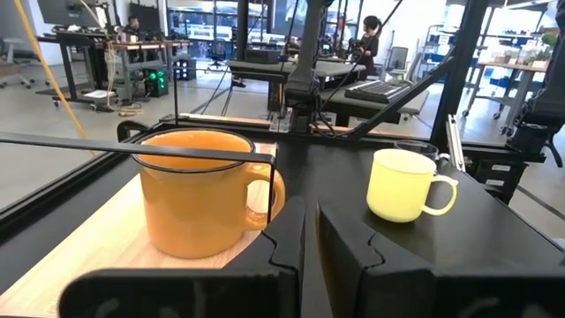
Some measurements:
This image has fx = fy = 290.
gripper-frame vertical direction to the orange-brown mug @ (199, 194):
down
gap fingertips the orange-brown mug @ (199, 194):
155mm
